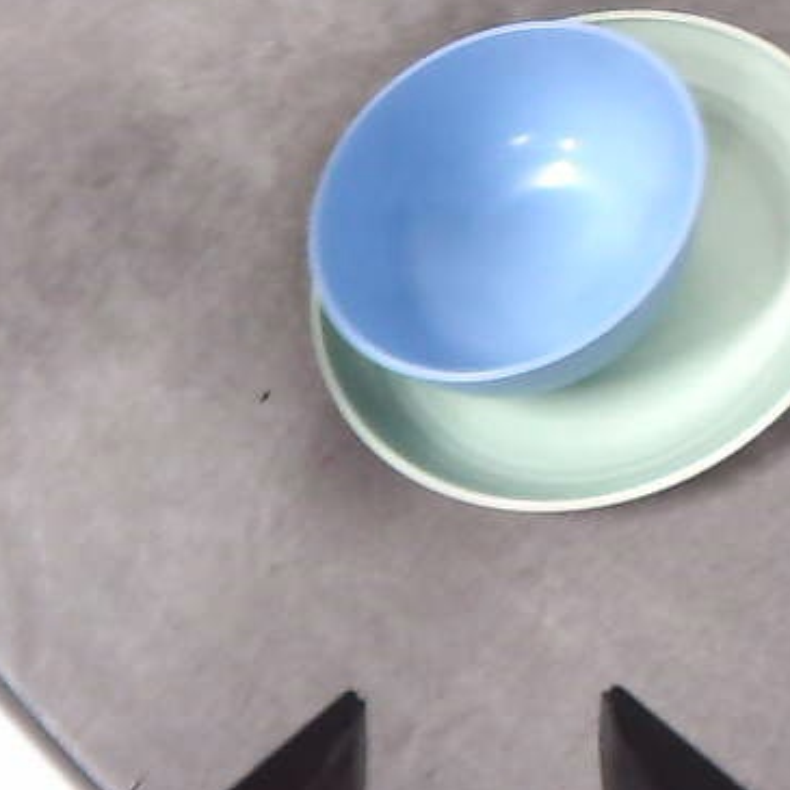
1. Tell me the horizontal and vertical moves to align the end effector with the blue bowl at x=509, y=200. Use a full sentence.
1.2 centimeters to the right and 4.0 centimeters up should do it.
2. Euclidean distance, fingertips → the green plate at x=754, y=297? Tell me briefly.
The fingertips are 25.1 centimeters from the green plate at x=754, y=297.
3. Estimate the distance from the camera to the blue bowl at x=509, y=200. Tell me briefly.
It's 37.8 centimeters away.
